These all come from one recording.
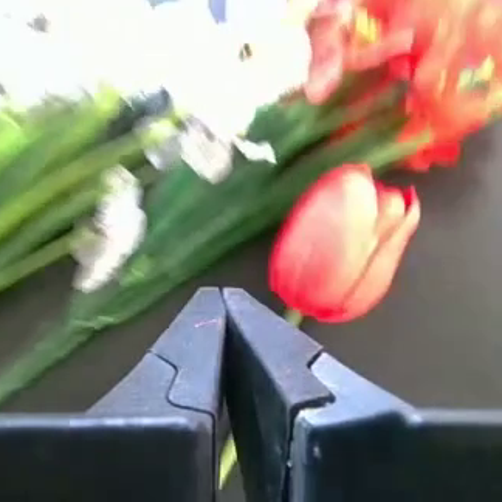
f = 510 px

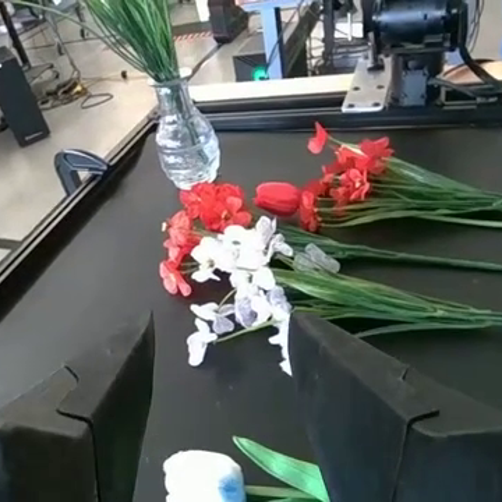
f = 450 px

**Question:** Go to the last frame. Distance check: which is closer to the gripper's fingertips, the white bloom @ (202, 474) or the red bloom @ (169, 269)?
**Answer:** the white bloom

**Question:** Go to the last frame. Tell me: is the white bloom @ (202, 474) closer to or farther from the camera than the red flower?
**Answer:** closer

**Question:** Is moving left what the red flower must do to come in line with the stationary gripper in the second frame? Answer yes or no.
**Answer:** yes

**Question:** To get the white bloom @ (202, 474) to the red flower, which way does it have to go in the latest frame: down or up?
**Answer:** up

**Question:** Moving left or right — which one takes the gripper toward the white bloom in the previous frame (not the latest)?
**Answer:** left

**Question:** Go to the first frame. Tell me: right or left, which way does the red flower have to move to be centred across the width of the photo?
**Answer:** left

